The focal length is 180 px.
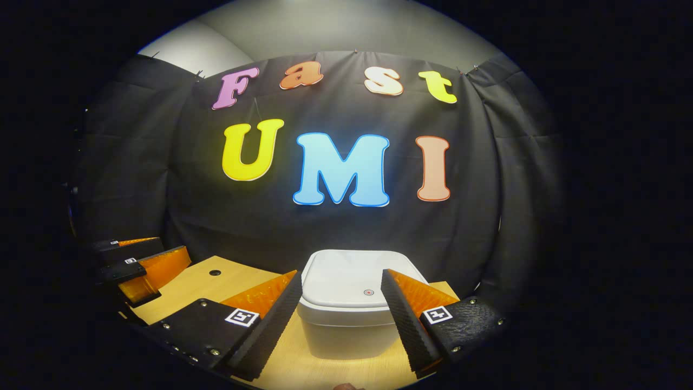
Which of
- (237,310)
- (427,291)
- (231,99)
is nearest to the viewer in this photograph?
(237,310)

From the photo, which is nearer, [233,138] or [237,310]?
[237,310]

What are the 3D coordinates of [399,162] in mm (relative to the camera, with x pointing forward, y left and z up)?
(606, -218, 153)

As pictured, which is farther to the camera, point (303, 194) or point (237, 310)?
point (303, 194)

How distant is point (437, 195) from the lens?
61.3 cm

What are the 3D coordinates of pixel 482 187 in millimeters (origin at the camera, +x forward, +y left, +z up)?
(599, -650, 62)

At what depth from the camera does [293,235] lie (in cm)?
62.6

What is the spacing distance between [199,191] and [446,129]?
1193 millimetres

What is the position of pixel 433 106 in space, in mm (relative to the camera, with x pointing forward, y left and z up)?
(599, -420, 476)

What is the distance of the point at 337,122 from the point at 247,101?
0.465m

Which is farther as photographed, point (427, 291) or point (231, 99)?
point (231, 99)

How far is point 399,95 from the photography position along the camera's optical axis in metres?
0.601

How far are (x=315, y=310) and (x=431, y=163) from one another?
0.664 metres

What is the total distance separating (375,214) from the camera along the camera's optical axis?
2.018 ft

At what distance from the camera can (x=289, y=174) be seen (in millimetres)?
615

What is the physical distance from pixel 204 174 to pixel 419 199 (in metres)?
0.952

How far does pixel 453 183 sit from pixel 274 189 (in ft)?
2.385

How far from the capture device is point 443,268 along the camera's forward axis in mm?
626

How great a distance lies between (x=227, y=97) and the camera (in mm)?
579

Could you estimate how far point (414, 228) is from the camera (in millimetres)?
619

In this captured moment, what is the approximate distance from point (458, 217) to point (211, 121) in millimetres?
1272

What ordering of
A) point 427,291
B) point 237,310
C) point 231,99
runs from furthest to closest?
point 231,99, point 427,291, point 237,310

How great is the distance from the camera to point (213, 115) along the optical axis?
58.5cm
